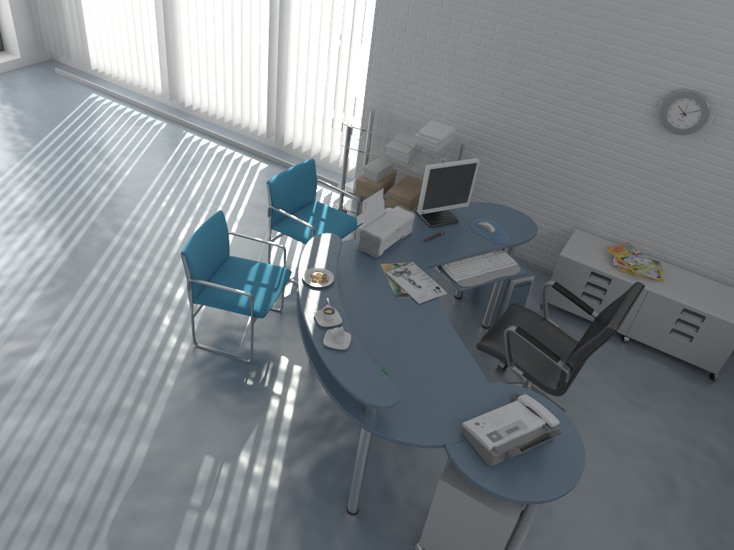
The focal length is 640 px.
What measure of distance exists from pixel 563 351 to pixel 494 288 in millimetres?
683

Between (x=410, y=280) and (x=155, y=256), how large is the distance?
6.92 ft

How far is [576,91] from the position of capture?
4.27m

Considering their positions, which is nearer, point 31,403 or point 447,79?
point 31,403

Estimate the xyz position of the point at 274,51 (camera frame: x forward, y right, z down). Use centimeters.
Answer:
(551, -80, -193)

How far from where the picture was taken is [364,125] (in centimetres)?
482

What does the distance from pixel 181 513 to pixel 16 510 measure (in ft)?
2.50

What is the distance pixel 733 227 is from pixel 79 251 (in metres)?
4.50

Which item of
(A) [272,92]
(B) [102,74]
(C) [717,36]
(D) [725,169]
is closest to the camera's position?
(C) [717,36]

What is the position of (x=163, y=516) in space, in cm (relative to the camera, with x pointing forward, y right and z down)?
(306, -98, 116)

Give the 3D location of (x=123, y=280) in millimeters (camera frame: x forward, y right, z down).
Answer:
(4381, -1677, 37)

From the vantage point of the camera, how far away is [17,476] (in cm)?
314

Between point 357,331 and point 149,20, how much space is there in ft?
14.4

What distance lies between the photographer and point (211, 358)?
154 inches

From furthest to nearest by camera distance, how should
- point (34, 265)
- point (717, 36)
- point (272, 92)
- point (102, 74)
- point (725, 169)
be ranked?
point (102, 74) → point (272, 92) → point (34, 265) → point (725, 169) → point (717, 36)

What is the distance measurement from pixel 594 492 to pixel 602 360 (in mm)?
1103

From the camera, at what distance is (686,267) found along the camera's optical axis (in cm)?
448

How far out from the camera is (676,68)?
3907 mm

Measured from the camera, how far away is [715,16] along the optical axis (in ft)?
12.1

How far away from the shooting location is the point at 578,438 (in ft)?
9.07

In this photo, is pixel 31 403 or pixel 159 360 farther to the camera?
pixel 159 360

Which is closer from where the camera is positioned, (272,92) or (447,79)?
(447,79)

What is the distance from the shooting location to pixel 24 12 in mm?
6733
